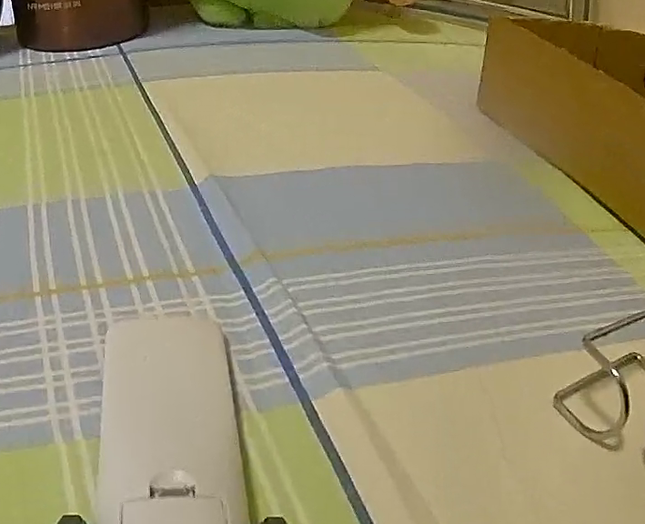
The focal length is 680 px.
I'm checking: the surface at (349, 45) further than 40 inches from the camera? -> nope
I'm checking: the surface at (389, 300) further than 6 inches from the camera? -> yep
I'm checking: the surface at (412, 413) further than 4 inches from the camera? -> yep
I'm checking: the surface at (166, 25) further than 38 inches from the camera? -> nope
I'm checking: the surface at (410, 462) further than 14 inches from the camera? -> nope
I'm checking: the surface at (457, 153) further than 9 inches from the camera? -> yep
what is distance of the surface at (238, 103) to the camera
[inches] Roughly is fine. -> 16 inches
